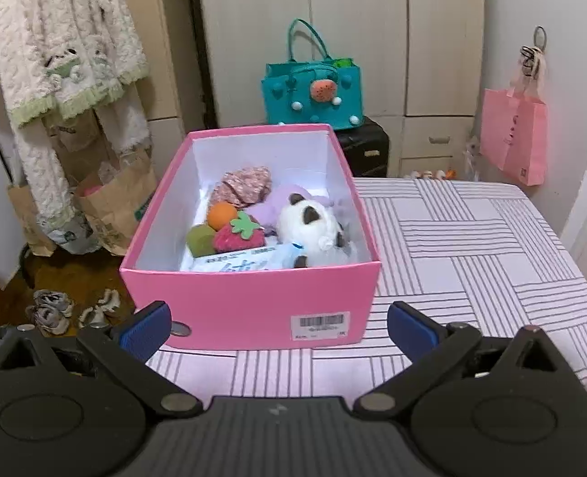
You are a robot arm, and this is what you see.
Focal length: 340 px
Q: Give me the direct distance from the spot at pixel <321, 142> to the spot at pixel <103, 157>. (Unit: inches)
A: 43.0
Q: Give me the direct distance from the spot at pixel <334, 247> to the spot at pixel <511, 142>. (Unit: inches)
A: 36.4
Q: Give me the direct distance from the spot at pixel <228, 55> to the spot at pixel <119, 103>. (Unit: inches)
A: 17.0
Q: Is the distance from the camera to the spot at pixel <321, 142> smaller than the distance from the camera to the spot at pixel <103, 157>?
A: yes
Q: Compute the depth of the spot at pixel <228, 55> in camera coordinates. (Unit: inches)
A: 38.7
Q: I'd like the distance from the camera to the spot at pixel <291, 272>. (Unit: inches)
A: 9.4
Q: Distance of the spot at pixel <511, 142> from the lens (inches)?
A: 35.7
